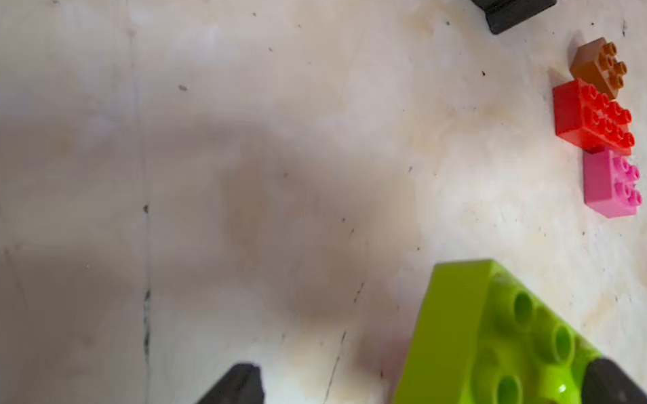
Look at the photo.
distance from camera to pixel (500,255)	215 millimeters
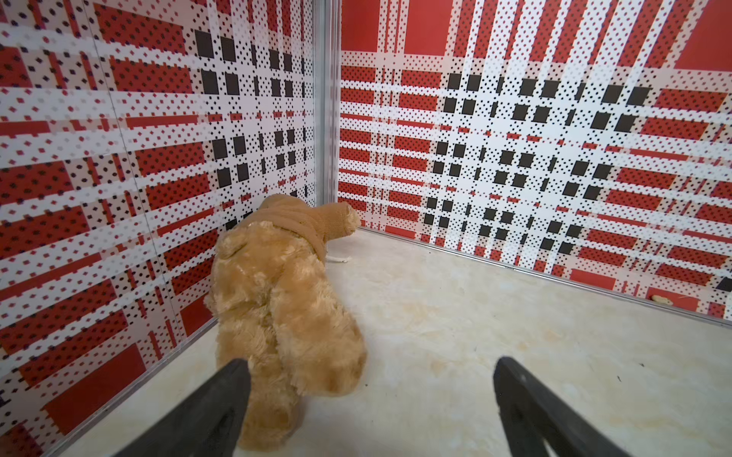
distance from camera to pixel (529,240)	493 millimeters
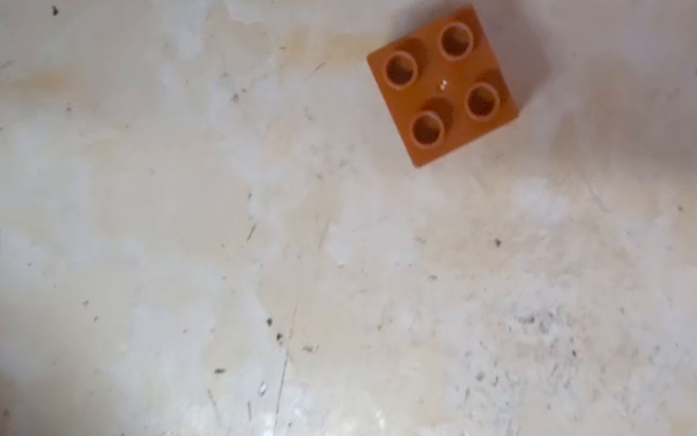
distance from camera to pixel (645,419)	174 millimeters
